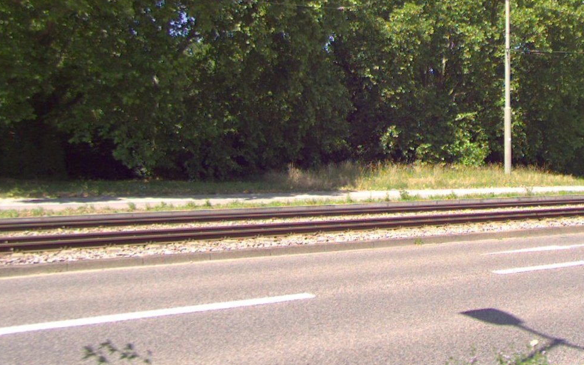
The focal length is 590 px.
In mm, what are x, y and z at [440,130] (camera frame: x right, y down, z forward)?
(9529, -3138, 36799)

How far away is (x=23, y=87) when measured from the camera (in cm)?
2182

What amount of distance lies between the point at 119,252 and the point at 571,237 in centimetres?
856

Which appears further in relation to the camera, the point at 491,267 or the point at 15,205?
the point at 15,205

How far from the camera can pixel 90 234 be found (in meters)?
11.7

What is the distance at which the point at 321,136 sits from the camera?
33179 mm

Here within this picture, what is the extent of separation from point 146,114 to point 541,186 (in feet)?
57.1

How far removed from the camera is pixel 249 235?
11.2 m

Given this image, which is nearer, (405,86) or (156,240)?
(156,240)

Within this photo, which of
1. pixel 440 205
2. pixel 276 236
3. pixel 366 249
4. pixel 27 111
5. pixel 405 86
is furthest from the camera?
pixel 405 86

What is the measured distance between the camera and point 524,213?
47.4 feet

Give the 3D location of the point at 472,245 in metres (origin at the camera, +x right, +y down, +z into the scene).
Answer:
(3.33, 1.13, 10.66)

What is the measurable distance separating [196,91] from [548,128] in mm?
22841

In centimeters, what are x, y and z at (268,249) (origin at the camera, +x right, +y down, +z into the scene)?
(-36, 106, 1008)

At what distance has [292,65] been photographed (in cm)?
2653

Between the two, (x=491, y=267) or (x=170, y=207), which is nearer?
(x=491, y=267)

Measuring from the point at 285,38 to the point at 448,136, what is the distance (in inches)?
568

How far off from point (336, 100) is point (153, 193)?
15649 millimetres

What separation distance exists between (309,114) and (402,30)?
917 centimetres

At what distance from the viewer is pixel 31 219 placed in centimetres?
1409

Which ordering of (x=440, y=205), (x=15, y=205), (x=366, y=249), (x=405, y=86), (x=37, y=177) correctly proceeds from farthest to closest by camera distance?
1. (x=405, y=86)
2. (x=37, y=177)
3. (x=440, y=205)
4. (x=15, y=205)
5. (x=366, y=249)

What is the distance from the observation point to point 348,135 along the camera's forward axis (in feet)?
135

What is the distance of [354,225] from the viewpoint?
484 inches
